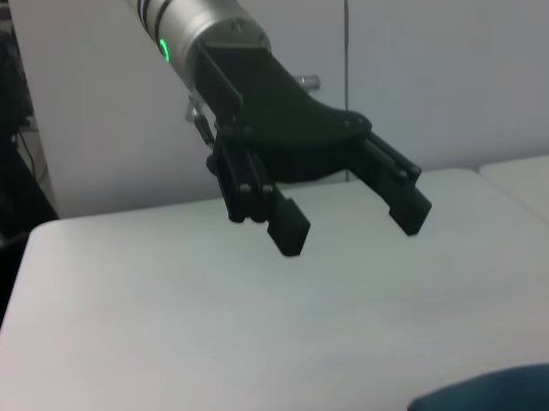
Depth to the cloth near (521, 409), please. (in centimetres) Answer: 44.0 cm.
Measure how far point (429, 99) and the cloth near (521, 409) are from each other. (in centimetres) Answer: 48.3 cm.
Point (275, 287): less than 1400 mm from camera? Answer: Yes.
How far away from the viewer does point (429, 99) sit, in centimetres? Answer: 82.7 cm.
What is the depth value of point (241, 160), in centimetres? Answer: 32.2 cm.
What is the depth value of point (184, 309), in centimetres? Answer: 59.1 cm.
